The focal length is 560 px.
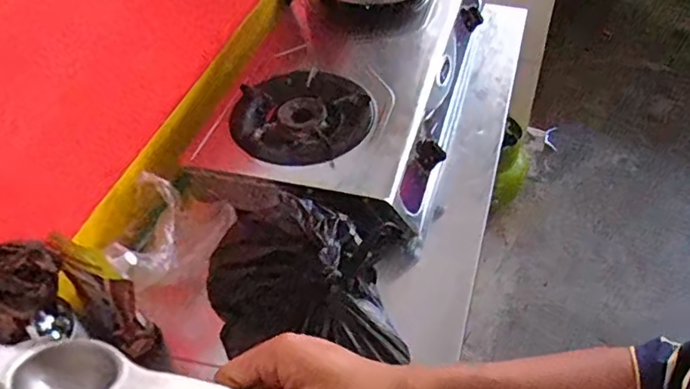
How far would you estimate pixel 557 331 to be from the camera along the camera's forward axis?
1660mm

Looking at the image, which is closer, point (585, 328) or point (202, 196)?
point (202, 196)

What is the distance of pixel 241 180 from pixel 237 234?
0.444 ft

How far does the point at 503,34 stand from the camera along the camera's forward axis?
122.1 centimetres

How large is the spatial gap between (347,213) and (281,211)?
10.5cm

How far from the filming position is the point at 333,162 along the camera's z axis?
89.5 centimetres

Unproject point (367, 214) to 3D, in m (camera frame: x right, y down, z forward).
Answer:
(0.035, 0.031, 0.831)

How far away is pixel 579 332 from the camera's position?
5.396ft

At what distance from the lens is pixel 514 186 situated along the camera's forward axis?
6.585ft

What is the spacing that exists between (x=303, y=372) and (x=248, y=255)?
0.370m

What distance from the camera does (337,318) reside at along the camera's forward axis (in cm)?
65.3

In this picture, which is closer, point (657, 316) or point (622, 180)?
point (657, 316)

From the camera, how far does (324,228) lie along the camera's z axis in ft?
2.446

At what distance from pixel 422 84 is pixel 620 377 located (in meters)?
0.701

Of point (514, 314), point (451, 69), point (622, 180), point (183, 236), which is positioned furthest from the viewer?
point (622, 180)

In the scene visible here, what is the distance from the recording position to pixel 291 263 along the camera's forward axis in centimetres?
71.2

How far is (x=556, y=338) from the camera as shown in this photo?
5.420ft

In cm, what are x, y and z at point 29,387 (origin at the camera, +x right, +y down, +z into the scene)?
(-18.4, 11.6, 37.1)

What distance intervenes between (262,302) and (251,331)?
3.7 centimetres

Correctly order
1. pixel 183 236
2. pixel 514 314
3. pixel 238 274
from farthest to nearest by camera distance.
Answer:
pixel 514 314, pixel 183 236, pixel 238 274

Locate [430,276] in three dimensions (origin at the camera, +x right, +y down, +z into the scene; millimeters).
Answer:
(171, 163, 1091)

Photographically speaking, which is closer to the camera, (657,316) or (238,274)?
(238,274)

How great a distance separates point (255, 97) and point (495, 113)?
0.446 m
